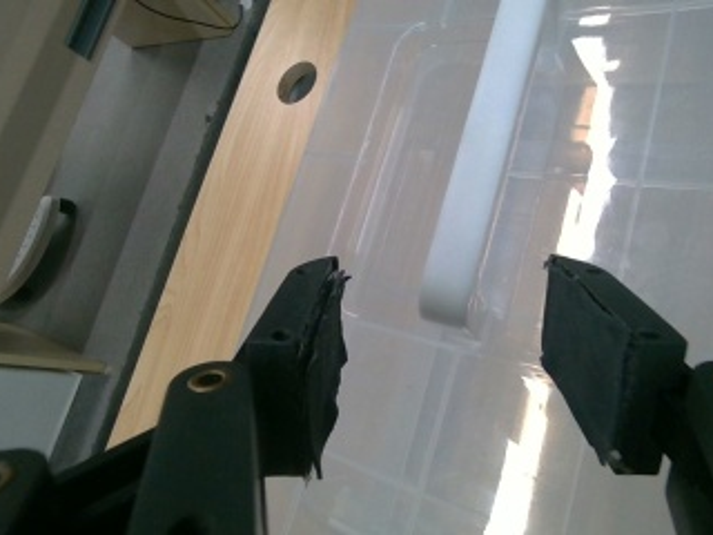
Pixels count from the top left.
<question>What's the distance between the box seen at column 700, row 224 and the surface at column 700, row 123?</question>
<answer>About 6.8 centimetres, straight-line.</answer>
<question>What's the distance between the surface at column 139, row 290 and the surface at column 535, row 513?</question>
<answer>About 140.2 centimetres, straight-line.</answer>
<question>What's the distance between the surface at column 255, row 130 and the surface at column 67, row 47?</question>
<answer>About 106.4 centimetres, straight-line.</answer>
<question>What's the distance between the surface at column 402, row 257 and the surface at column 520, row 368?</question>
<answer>About 12.4 centimetres, straight-line.</answer>
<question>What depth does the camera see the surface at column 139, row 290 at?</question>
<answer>Approximately 146.9 centimetres.</answer>
